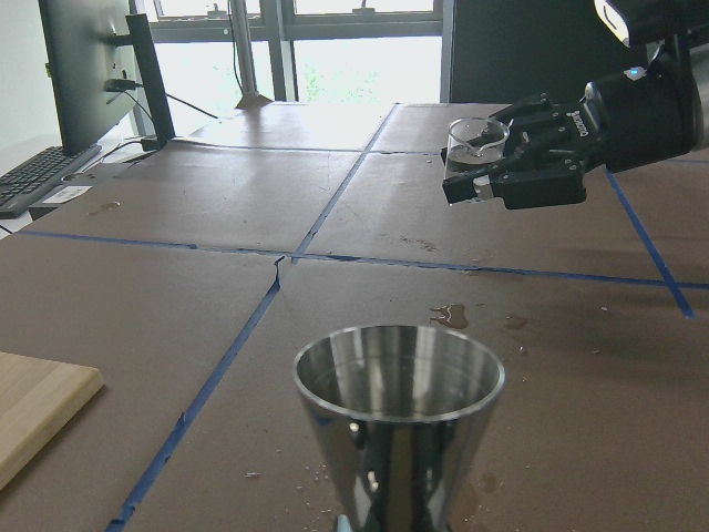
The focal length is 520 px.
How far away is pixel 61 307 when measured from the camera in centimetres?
52.7

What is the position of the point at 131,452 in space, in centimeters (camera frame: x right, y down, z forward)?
(-15.7, 12.9, 36.1)

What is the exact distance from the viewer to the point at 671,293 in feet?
1.66

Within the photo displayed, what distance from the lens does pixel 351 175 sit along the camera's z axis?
2.744ft

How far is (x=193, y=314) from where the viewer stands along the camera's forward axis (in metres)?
0.51

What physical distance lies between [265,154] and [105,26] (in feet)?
1.34

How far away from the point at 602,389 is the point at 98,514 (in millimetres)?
363

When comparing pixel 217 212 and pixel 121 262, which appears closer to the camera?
pixel 121 262

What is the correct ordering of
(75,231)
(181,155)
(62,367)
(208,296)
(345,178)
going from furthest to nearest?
(181,155) → (345,178) → (75,231) → (208,296) → (62,367)

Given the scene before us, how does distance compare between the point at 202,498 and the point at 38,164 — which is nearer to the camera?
the point at 202,498

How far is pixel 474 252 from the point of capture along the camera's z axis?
0.60 meters

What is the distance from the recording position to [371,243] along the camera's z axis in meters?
0.63

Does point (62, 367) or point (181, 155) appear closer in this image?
point (62, 367)

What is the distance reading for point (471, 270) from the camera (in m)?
0.56

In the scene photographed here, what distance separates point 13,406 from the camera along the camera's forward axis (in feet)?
1.24

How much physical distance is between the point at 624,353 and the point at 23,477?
1.518ft

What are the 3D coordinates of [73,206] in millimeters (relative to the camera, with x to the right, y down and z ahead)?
(-416, -92, 760)

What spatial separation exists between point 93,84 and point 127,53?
183mm

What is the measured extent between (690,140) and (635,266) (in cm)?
22.7

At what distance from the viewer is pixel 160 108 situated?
1.08m

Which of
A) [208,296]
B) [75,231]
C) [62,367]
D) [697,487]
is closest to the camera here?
[697,487]

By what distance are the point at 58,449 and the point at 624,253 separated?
576mm

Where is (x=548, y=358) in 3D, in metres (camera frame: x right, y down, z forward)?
(0.162, 0.075, 0.430)
